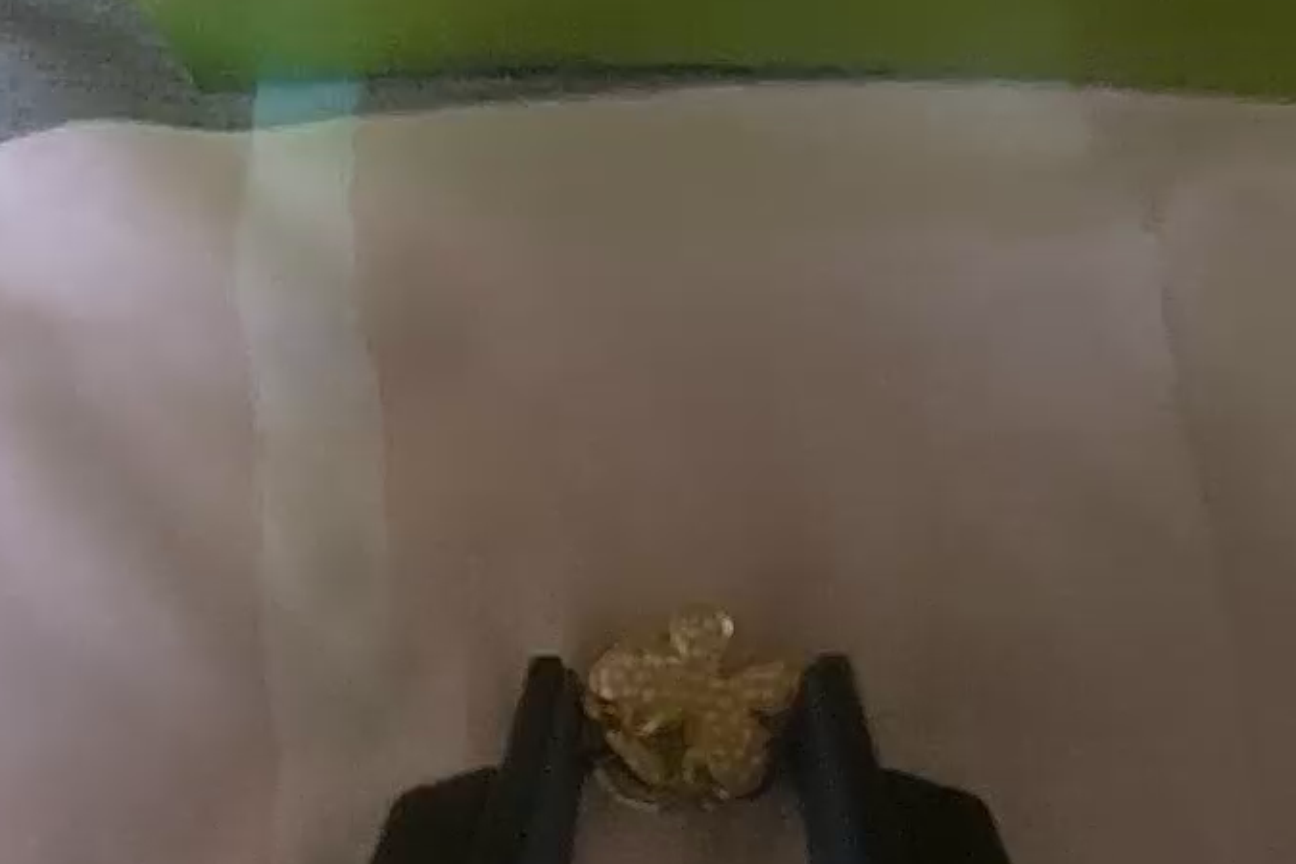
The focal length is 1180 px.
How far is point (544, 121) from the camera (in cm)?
14.8
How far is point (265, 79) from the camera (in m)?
0.148
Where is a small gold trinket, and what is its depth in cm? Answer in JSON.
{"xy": [686, 717], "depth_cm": 11.7}
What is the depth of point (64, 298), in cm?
13.9
